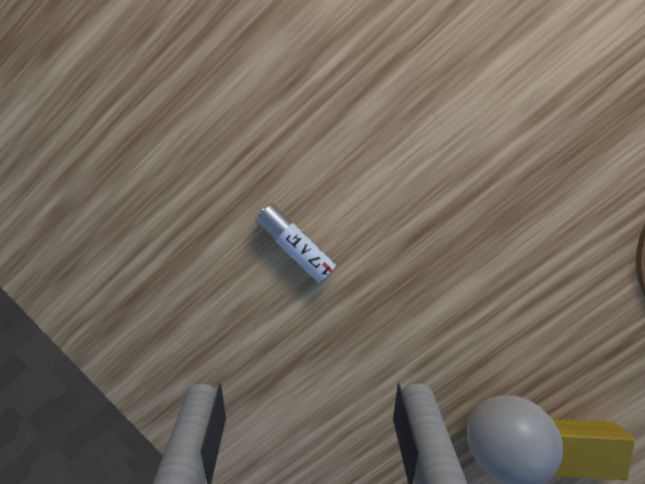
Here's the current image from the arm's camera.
**Quick sanity check: is the ball at (514, 441) closer than 9 centimeters to the end effector tips?
a: Yes
b: No**
b

**My camera shows the block at (595, 450); should I move up or down in this frame to point straight at it?
a: up
b: down**
b

**Please find the distance between the spot at pixel (205, 289) and the gripper's fingertips.
a: 2.5 centimeters
b: 11.9 centimeters
c: 1.1 centimeters
d: 5.4 centimeters**
b

**lateral/vertical alignment correction for the battery at (294, 242)
a: 0.8 centimeters to the left, 2.1 centimeters down
b: 0.8 centimeters to the left, 2.1 centimeters up**
b

